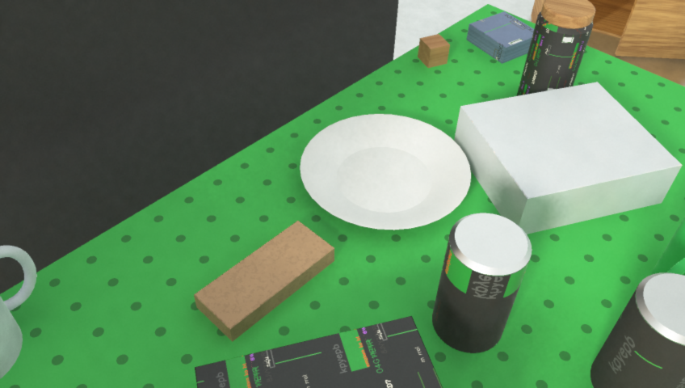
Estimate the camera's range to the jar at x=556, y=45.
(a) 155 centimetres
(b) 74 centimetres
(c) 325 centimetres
b
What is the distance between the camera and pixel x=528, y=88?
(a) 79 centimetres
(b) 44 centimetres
a
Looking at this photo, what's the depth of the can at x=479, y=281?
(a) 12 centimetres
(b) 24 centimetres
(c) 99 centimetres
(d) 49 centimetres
d
